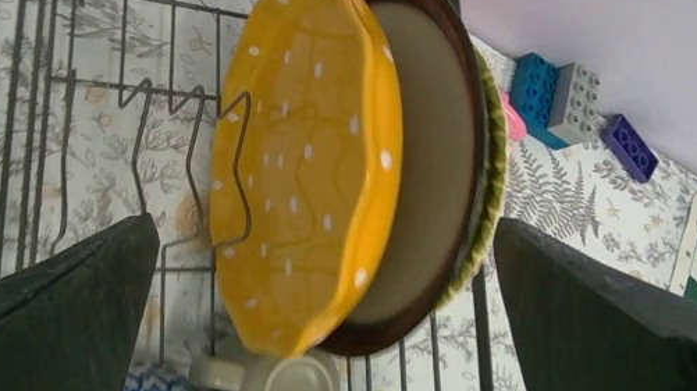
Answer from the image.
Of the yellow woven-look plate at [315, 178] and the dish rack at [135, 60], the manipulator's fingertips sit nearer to the yellow woven-look plate.
